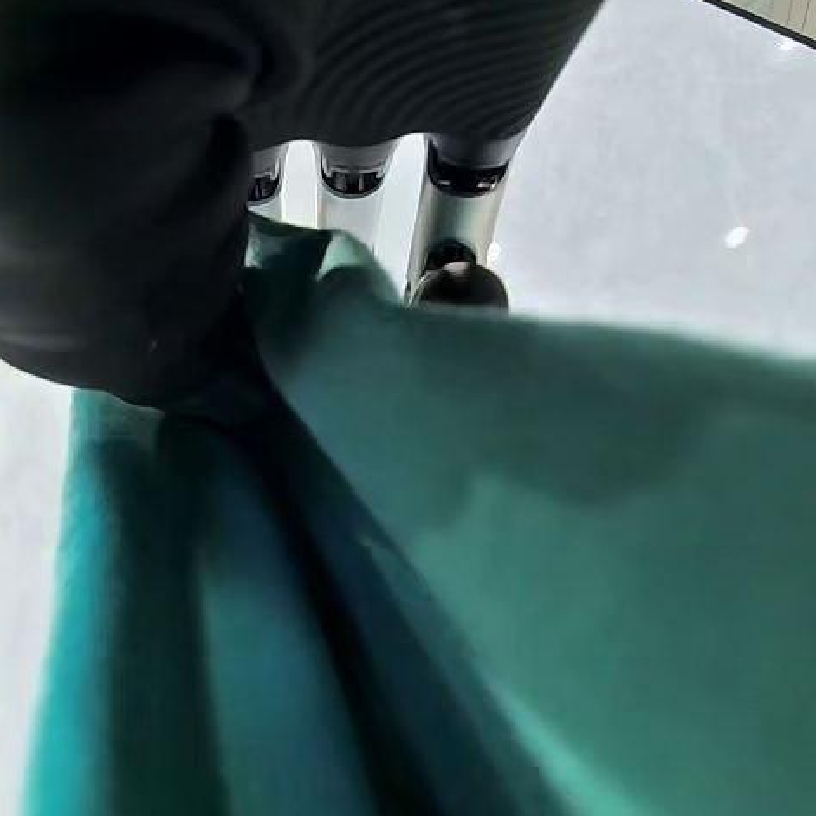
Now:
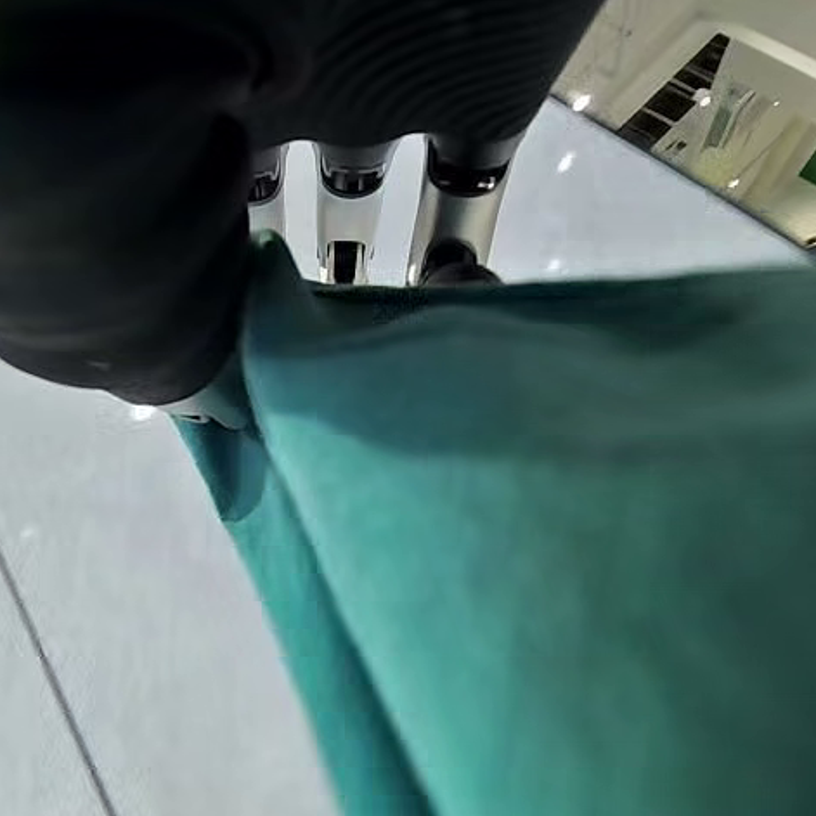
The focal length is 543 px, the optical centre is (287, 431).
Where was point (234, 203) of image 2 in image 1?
on the gripper
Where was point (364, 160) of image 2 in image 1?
on the gripper
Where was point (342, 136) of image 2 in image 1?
on the gripper
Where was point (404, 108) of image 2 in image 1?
on the gripper
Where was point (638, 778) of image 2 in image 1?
out of view
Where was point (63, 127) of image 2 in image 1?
on the gripper
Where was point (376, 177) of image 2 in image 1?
on the gripper
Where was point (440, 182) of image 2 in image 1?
on the gripper
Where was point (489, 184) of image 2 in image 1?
on the gripper
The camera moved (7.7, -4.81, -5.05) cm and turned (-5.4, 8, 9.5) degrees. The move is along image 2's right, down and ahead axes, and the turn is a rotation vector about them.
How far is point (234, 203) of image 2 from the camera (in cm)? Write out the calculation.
Same point in image 1: it moves with the camera, so can't triangulate
Depth ≈ 6.0 cm
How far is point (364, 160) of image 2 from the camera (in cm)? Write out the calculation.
Same point in image 1: it moves with the camera, so can't triangulate
Depth ≈ 11.1 cm
